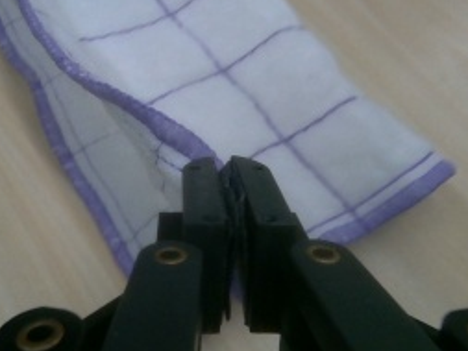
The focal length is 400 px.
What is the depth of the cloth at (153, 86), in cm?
20.1
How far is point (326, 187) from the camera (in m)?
0.17
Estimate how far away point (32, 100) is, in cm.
18.7
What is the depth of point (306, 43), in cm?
20.3
